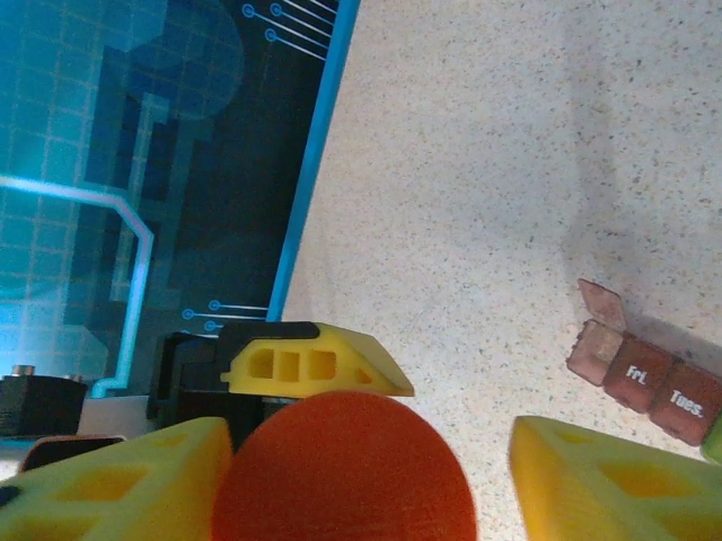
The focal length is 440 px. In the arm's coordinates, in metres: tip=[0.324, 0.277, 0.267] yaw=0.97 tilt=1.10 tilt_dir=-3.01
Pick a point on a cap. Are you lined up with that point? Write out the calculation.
Cap: pixel (344, 479)
Going straight down, the gripper lands at: (369, 438)
Error right in the picture ~ 0.008 m (as if seen from straight overhead; perspective puts the point's pixel left of the landing spot)
Error up in the picture ~ -0.005 m
Picture right, in the arm's axes = (cos(yaw), sin(yaw)) = (cos(0.97), sin(0.97)) = (0.565, 0.825)
Picture up, in the arm's axes = (-sin(yaw), cos(yaw)) = (-0.825, 0.565)
Move = error right * picture right + error up * picture up = 0.008 * (0.565, 0.825) + (-0.005) * (-0.825, 0.565) = (0.009, 0.004) m
New position = tip + move = (0.324, 0.277) + (0.009, 0.004) = (0.333, 0.281) m
Length of the move = sqrt(0.009**2 + 0.004**2) = 0.010 m
Lined up (within 0.02 m)? 0.010 < 0.02, so yes
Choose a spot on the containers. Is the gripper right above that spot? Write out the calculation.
Containers: pixel (643, 372)
Going straight down, the gripper lands at: (369, 438)
Error right in the picture ~ -0.036 m (as if seen from straight overhead; perspective puts the point's pixel right of the landing spot)
Error up in the picture ~ 0.021 m
Picture right, in the arm's axes = (cos(yaw), sin(yaw)) = (cos(0.97), sin(0.97)) = (0.565, 0.825)
Picture up, in the arm's axes = (-sin(yaw), cos(yaw)) = (-0.825, 0.565)
Move = error right * picture right + error up * picture up = -0.036 * (0.565, 0.825) + 0.021 * (-0.825, 0.565) = (-0.038, -0.018) m
New position = tip + move = (0.324, 0.277) + (-0.038, -0.018) = (0.286, 0.259) m
Length of the move = sqrt((-0.038)**2 + (-0.018)**2) = 0.042 m
Lined up (within 0.02 m)? 0.042 >= 0.02, so no
